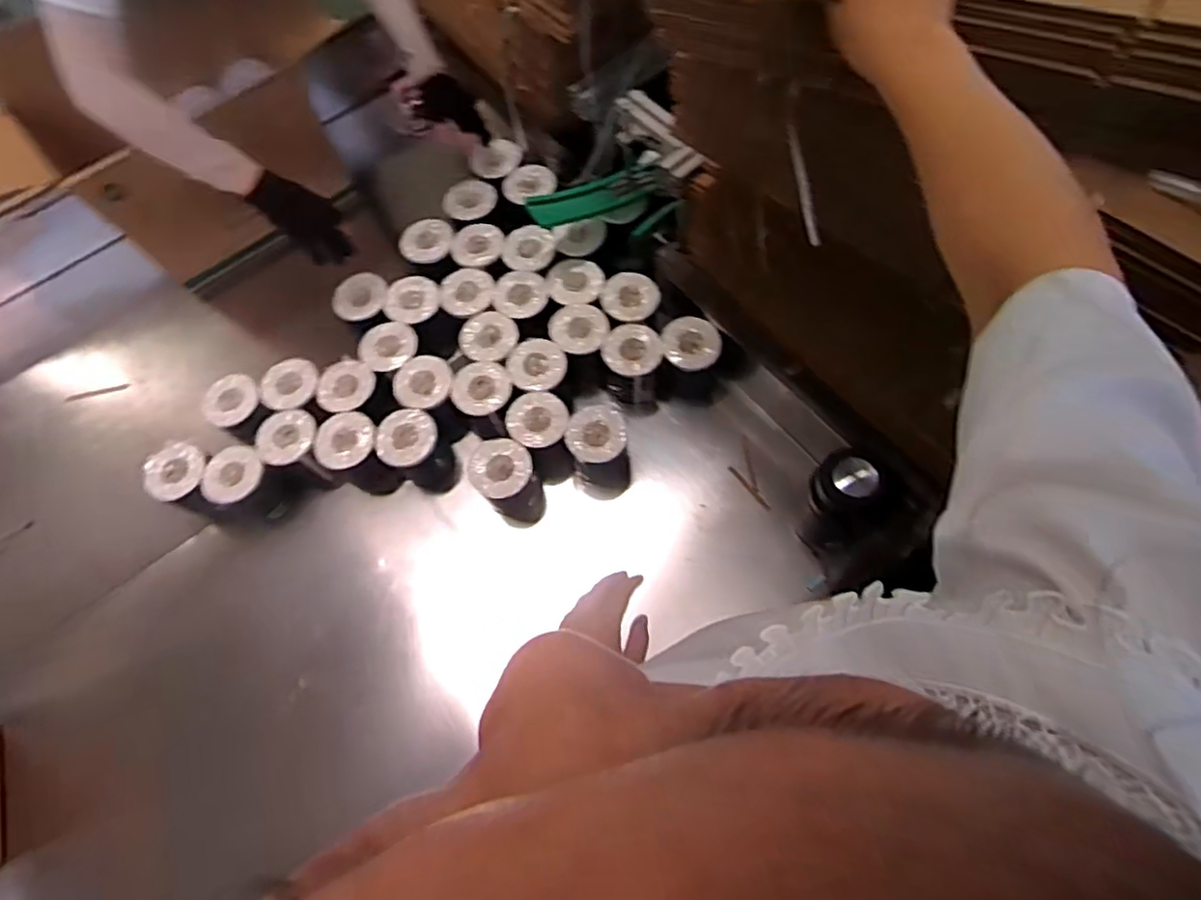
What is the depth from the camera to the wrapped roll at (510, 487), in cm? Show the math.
Edges: (477, 445), (544, 515)
Real size parallel to the image plane ~ 15.9 cm
Apparent size = sqrt((544 - 477)**2 + (515 - 445)**2) = 97 px
Focal length ~ 640 px
Depth = focal length * real size / apparent size = 640 * 15.9 / 97 = 104.9 cm
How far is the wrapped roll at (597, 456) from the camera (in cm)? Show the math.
Edges: (600, 403), (600, 497)
Real size parallel to the image plane ~ 16.0 cm
Apparent size = 497 - 403 = 94 px
Depth = focal length * real size / apparent size = 640 * 16.0 / 94 = 108.9 cm
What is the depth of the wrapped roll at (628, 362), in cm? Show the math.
Edges: (635, 323), (635, 412)
Real size parallel to the image plane ~ 15.6 cm
Apparent size = 412 - 323 = 89 px
Depth = focal length * real size / apparent size = 640 * 15.6 / 89 = 112.2 cm
